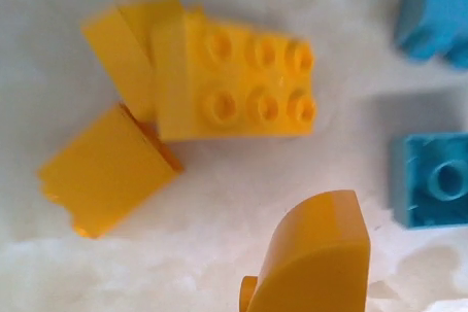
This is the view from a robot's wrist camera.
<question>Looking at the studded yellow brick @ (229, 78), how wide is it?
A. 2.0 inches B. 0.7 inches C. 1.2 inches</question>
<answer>C.</answer>
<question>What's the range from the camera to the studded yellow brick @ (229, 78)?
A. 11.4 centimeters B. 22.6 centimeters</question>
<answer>A.</answer>
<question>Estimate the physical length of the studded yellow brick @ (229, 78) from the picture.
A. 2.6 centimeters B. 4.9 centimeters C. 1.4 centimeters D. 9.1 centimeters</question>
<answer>B.</answer>
